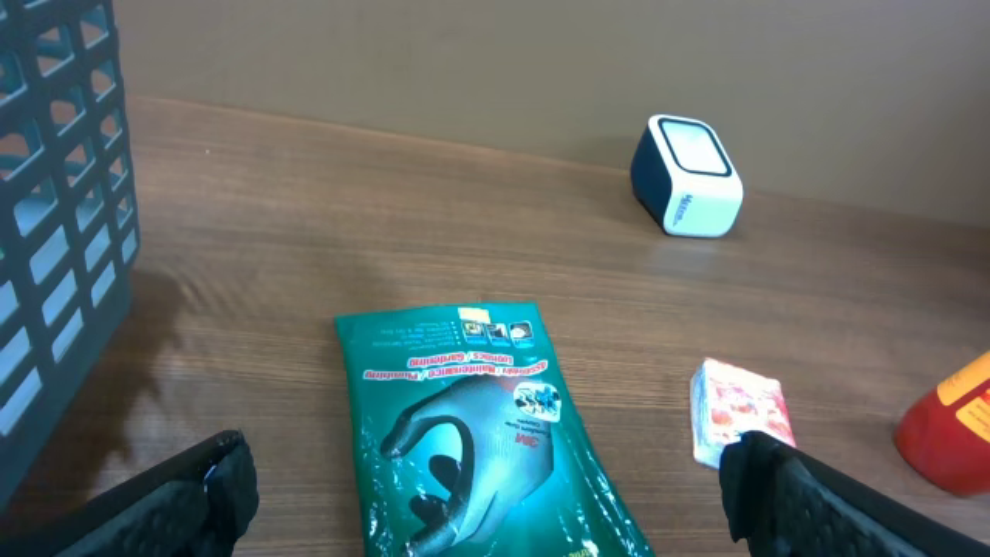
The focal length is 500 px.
Which piece, left or right, would the green glove package land in if the picture were sliced top to bottom at a point between the white barcode scanner and the green glove package?
left
Which way would a fan aimed from the white barcode scanner at the green glove package push the air, right or left as seen by the camera?
left
Were the photo printed and hung upside down on a wall, which of the white barcode scanner or the green glove package would be seen nearer the ceiling?
the green glove package
With view-space z negative in front of the camera, would the green glove package or the white barcode scanner have a z of greater magnitude? Answer the green glove package or the white barcode scanner.
the white barcode scanner
